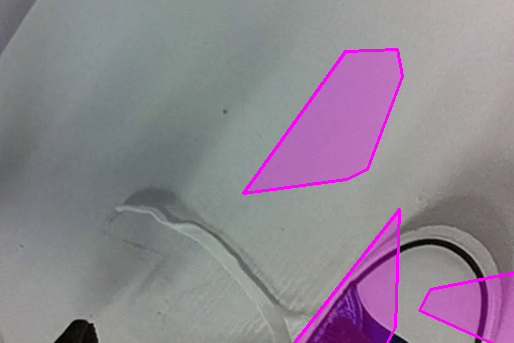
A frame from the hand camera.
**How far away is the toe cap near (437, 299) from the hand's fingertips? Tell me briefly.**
It's 13.0 cm.

